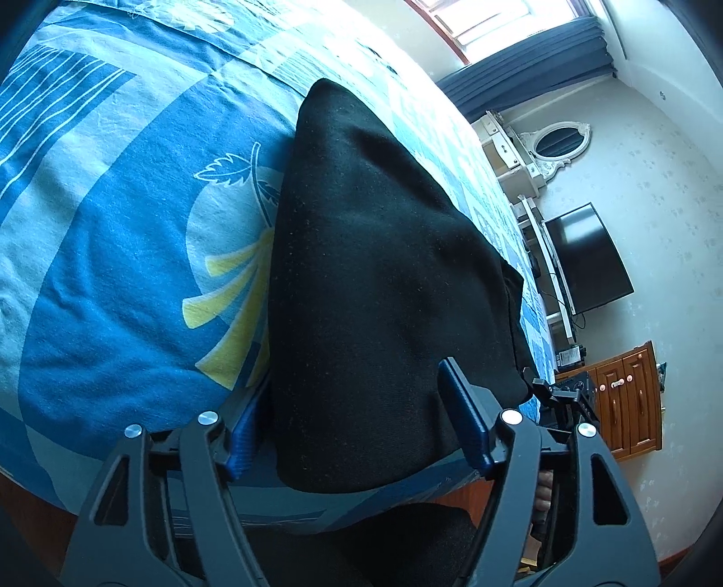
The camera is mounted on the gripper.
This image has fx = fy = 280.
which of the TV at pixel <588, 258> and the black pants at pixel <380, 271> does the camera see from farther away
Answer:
The farther one is the TV.
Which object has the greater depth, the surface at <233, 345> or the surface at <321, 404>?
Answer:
The surface at <233, 345> is the farther one.
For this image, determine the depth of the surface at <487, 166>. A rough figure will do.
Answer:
About 1138 mm.
